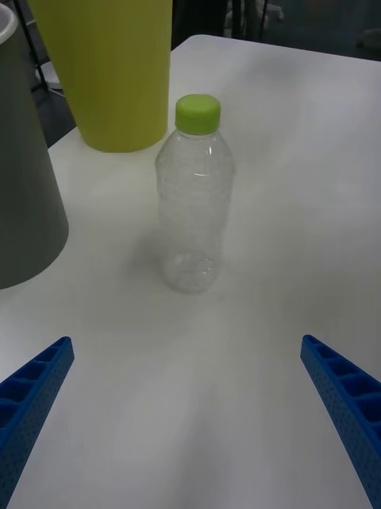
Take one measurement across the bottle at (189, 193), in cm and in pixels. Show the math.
Actual span ≈ 6.0 cm
Edges: (159, 195), (230, 191)
Span in pixels = √((230 − 159)² + (195 − 191)²) = 71 px
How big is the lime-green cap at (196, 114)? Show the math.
Actual span ≈ 3.0 cm
Edges: (175, 114), (220, 114)
Span in pixels = 220 − 175 = 45 px
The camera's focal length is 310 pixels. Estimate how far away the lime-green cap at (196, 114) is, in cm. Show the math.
Distance from the camera = focal length × actual span ÷ span in pixels = 310 × 3.0 ÷ 45 = 20.7 cm
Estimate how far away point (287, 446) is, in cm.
26.2
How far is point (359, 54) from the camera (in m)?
2.712
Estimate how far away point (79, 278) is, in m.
0.367
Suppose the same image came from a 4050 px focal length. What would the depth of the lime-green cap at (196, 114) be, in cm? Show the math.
Distance from the camera = focal length × actual span ÷ span in pixels = 4050 × 3.0 ÷ 45 = 270.0 cm
